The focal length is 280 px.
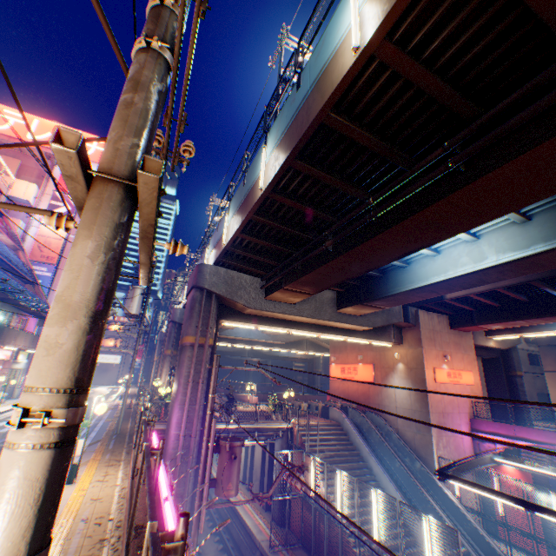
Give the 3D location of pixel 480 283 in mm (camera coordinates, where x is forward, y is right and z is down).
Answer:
(12727, 9286, 259)

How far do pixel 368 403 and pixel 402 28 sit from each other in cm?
2623

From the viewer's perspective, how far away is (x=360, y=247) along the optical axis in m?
9.95

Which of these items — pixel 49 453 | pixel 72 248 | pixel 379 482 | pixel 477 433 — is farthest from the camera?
pixel 477 433

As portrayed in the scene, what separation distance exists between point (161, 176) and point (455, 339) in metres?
27.5

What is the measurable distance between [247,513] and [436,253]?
70.3 ft

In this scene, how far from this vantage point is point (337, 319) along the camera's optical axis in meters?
19.2

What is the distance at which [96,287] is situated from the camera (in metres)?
1.14

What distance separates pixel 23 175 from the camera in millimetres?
33406

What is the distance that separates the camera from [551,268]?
10.7 meters

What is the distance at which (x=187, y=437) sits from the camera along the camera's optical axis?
14.0 m

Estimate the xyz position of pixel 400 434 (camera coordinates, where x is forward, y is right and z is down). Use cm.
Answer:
(2158, 954, 1217)

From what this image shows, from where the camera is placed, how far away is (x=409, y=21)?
5.07m

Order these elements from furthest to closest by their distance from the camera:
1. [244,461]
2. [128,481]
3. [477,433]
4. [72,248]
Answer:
[244,461], [477,433], [128,481], [72,248]

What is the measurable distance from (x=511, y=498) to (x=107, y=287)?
1136 centimetres

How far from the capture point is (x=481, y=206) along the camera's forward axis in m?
7.30

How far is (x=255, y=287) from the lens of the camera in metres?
17.2

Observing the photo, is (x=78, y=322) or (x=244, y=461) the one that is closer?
(x=78, y=322)

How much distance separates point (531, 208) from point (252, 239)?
35.1 feet

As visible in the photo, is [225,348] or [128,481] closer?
[128,481]

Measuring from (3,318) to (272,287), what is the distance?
71.0ft

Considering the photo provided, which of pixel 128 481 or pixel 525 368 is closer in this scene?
pixel 128 481

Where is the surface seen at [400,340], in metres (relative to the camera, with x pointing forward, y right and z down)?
(23.05, 10.12, 5.15)
